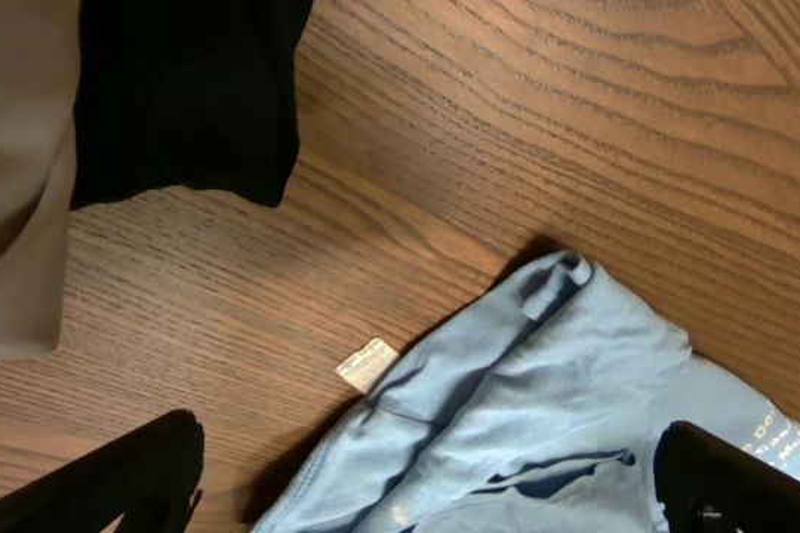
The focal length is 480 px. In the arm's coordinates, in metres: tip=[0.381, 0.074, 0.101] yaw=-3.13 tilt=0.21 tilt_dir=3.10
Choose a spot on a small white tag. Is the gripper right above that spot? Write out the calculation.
Small white tag: pixel (366, 364)
Going straight down, the gripper lands at: (372, 230)
Offset right in the image ~ -0.006 m
Offset up in the image ~ -0.066 m
Image right, in the arm's axes = (cos(yaw), sin(yaw)) = (cos(-3.13), sin(-3.13)) = (-1.000, -0.012)
Image up, in the arm's axes = (-sin(yaw), cos(yaw)) = (0.012, -1.000)
Move = offset right * image right + offset up * image up = -0.006 * (-1.000, -0.012) + (-0.066) * (0.012, -1.000) = (0.005, 0.066) m
Goal = tip + move = (0.381, 0.074) + (0.005, 0.066) = (0.386, 0.140) m
Length of the move = sqrt(0.005**2 + 0.066**2) = 0.066 m
Lined up (within 0.02 m)? 0.066 >= 0.02, so no
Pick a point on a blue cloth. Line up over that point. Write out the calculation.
Blue cloth: pixel (498, 438)
Going straight down, the gripper lands at: (372, 230)
Offset right in the image ~ 0.050 m
Offset up in the image ~ -0.096 m
Image right, in the arm's axes = (cos(yaw), sin(yaw)) = (cos(-3.13), sin(-3.13)) = (-1.000, -0.012)
Image up, in the arm's axes = (-sin(yaw), cos(yaw)) = (0.012, -1.000)
Move = offset right * image right + offset up * image up = 0.050 * (-1.000, -0.012) + (-0.096) * (0.012, -1.000) = (-0.051, 0.095) m
Goal = tip + move = (0.381, 0.074) + (-0.051, 0.095) = (0.330, 0.169) m
Length of the move = sqrt((-0.051)**2 + 0.095**2) = 0.108 m
Lined up before moving (within 0.02 m)? 0.108 >= 0.02, so no
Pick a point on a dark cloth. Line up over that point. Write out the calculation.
Dark cloth: pixel (185, 102)
Going straight down, the gripper lands at: (372, 230)
Offset right in the image ~ -0.043 m
Offset up in the image ~ 0.058 m
Image right, in the arm's axes = (cos(yaw), sin(yaw)) = (cos(-3.13), sin(-3.13)) = (-1.000, -0.012)
Image up, in the arm's axes = (-sin(yaw), cos(yaw)) = (0.012, -1.000)
Move = offset right * image right + offset up * image up = -0.043 * (-1.000, -0.012) + 0.058 * (0.012, -1.000) = (0.044, -0.057) m
Goal = tip + move = (0.381, 0.074) + (0.044, -0.057) = (0.425, 0.017) m
Length of the move = sqrt(0.044**2 + (-0.057)**2) = 0.072 m
Lined up before moving (within 0.02 m)? 0.072 >= 0.02, so no
